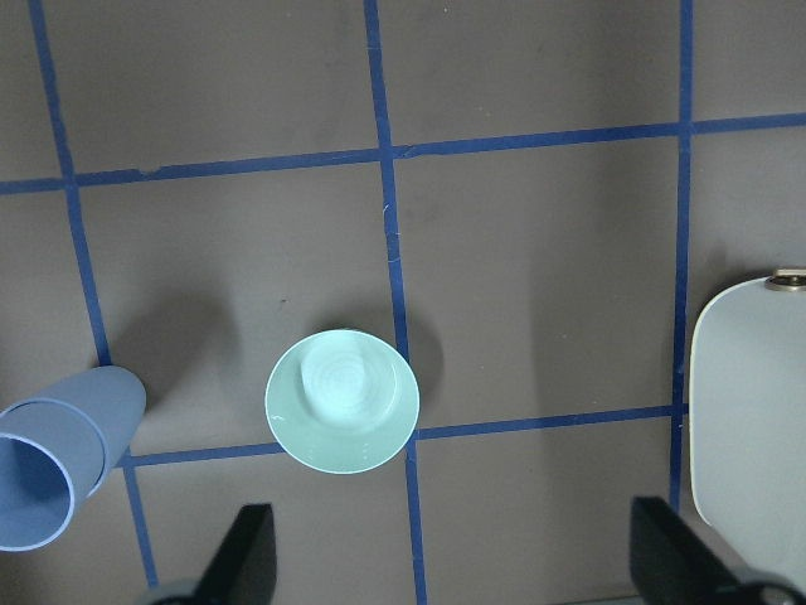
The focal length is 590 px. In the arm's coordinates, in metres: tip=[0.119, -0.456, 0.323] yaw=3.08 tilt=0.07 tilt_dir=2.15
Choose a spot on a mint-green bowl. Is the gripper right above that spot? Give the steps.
Mint-green bowl: at (343, 396)
Spot straight below the gripper: (405, 311)
Gap right in the image ≈ -0.054 m
Gap up in the image ≈ -0.072 m
Image right, in the arm's axes = (cos(yaw), sin(yaw)) = (cos(3.08), sin(3.08)) = (-0.998, 0.062)
Image up, in the arm's axes = (-sin(yaw), cos(yaw)) = (-0.062, -0.998)
Move = gap right * image right + gap up * image up = -0.054 * (-0.998, 0.062) + (-0.072) * (-0.062, -0.998) = (0.058, 0.069) m
Goal = tip + move = (0.119, -0.456) + (0.058, 0.069) = (0.177, -0.387) m
Distance to move = sqrt(0.058^2 + 0.069^2) = 0.090 m
Lined up (within 0.02 m)? 0.090 >= 0.02, so no
